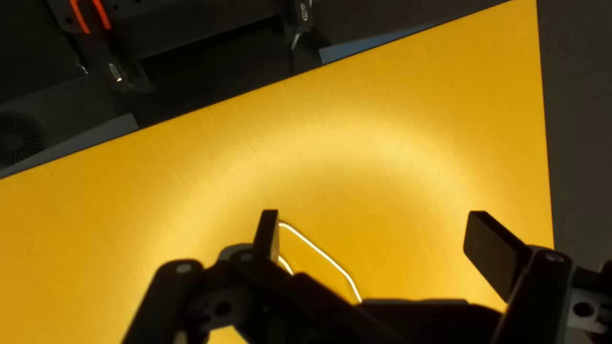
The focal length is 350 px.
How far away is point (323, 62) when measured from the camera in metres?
0.503

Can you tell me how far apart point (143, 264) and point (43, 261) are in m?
0.124

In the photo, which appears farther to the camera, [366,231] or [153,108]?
[366,231]

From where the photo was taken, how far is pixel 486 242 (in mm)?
144

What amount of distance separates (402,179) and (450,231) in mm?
139

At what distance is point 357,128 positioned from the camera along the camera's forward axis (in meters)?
0.509

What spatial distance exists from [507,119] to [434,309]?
557 mm

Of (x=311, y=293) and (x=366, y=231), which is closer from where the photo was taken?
(x=311, y=293)

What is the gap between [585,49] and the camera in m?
0.781

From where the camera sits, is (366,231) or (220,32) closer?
(220,32)

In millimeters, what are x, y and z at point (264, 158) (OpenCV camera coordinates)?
(-60, -22, 492)

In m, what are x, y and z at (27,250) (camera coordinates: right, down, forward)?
(-0.368, 0.101, 0.461)

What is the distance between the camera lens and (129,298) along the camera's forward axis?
1.674ft

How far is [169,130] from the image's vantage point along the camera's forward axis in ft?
1.497

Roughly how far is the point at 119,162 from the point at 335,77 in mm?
307

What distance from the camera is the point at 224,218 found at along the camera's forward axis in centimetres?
50.5

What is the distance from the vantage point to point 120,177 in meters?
0.460

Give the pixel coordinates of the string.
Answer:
(318, 249)
